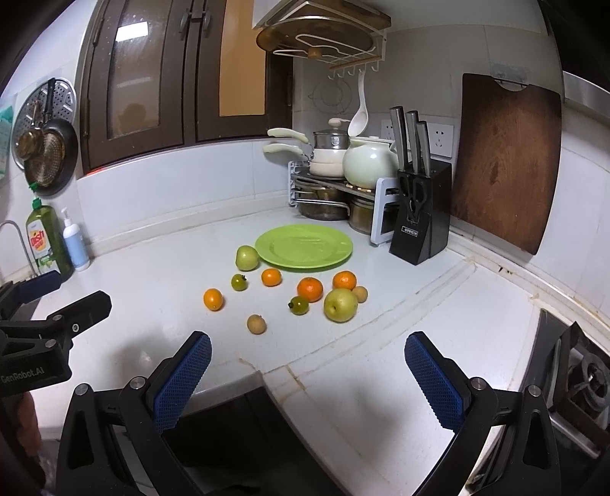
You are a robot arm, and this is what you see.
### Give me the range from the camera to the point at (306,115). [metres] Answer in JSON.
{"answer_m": 0.721}

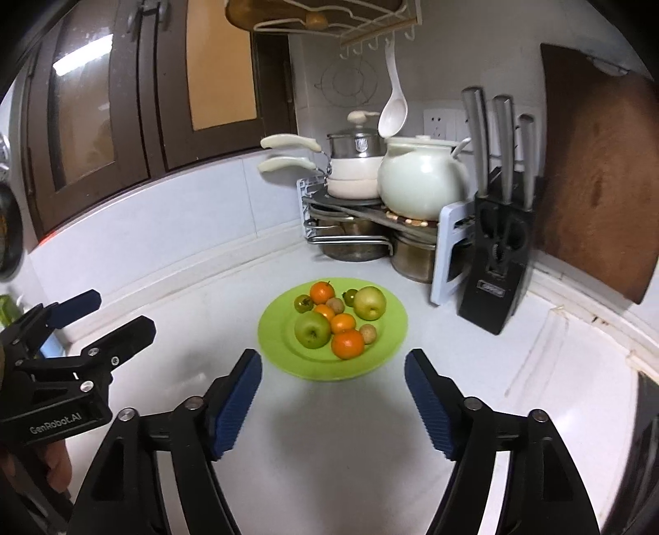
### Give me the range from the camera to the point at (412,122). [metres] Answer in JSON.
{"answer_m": 0.481}

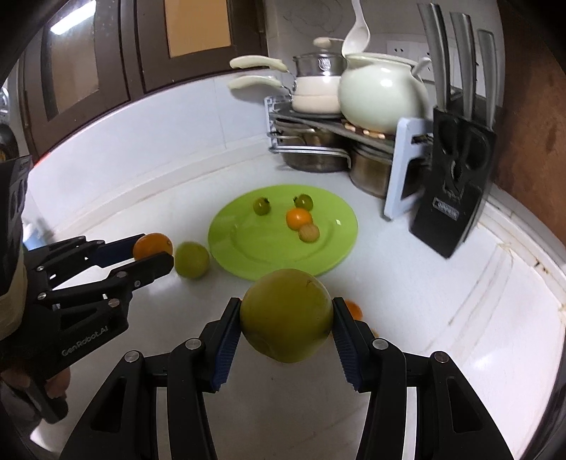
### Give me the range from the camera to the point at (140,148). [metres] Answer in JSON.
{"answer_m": 0.409}

